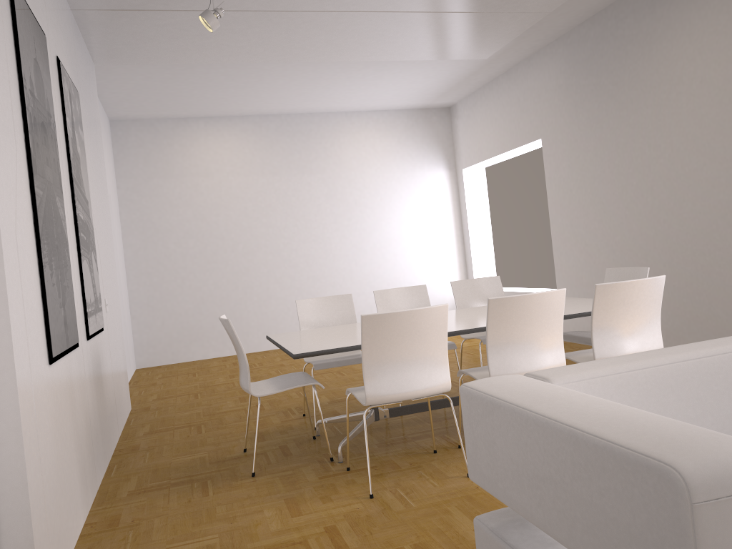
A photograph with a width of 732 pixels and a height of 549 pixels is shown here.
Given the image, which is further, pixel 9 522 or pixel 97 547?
pixel 97 547

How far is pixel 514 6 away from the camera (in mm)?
5724

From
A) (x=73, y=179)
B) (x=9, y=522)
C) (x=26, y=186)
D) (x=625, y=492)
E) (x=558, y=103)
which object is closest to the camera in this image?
(x=625, y=492)

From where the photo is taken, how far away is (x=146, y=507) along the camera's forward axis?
3.39m

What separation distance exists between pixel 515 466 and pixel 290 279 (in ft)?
27.1

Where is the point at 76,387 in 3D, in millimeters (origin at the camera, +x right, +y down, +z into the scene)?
(-1575, 685, 3451)

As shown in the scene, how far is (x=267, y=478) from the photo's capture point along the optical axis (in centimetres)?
366

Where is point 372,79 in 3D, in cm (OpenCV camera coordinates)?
(9, -235, 822)

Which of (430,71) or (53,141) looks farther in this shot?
(430,71)

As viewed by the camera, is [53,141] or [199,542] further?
[53,141]

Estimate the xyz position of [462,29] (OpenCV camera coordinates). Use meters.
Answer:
(0.94, -2.26, 6.18)

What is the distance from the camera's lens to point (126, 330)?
8.18 meters

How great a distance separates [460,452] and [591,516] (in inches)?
106

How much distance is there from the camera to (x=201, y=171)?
9.20m

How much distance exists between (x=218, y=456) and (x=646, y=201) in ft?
15.2

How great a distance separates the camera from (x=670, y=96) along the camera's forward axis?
5.78m

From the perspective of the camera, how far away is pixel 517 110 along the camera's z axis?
8.31 metres

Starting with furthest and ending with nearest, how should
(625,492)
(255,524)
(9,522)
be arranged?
(255,524) > (9,522) > (625,492)

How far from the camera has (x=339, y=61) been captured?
675 centimetres

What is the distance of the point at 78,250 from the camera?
3.94 metres

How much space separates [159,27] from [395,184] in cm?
523

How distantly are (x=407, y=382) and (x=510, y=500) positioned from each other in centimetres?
182

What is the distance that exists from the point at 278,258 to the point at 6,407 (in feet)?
23.6
